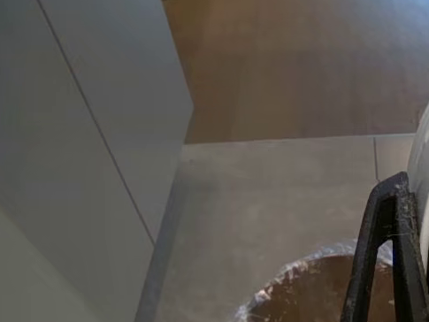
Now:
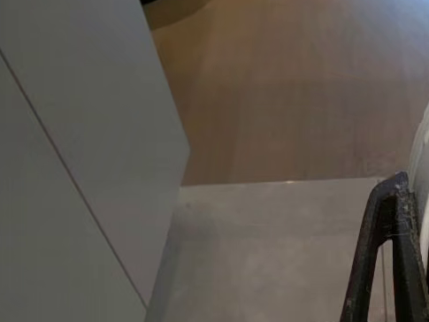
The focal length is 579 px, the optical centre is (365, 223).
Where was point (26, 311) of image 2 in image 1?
[47, 216]
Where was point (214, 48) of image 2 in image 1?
[215, 19]
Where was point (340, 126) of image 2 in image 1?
[338, 90]
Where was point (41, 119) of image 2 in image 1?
[60, 42]
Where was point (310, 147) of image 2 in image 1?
[309, 108]
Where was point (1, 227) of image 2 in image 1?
[25, 133]
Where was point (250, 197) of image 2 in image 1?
[251, 153]
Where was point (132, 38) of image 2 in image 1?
out of view
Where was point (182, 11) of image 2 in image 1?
out of view
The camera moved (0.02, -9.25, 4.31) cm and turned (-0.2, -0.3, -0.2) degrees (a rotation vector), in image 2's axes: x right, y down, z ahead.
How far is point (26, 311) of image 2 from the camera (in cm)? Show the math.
Match in image 1: (47, 216)
Lens distortion: small
Without the rotation = (47, 216) rotated by (0.2, 0.3, 0.2) degrees = (51, 213)
Parallax in y = 213 - 311 = -98 px
Pixels from centre = 213 - 223 = -10 px
Depth = (focal length * move down - pixels from centre * move ahead) / parallax = (579 * (-9.25) - (-10) * 4.31) / (-98) = (-5355.75 - (-43.1)) / (-98) = -5312.65 / (-98) = 54.2 cm
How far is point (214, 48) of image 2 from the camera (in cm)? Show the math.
Match in image 1: (215, 19)
Lens distortion: small
Without the rotation = (215, 19) rotated by (0.2, 0.3, 0.2) degrees = (219, 16)
Parallax in y = 16 - 48 = -32 px
Pixels from centre = 16 - 223 = -207 px
Depth = (focal length * move down - pixels from centre * move ahead) / parallax = (579 * (-9.25) - (-207) * 4.31) / (-32) = (-5355.75 - (-892.17)) / (-32) = -4463.58 / (-32) = 139.5 cm
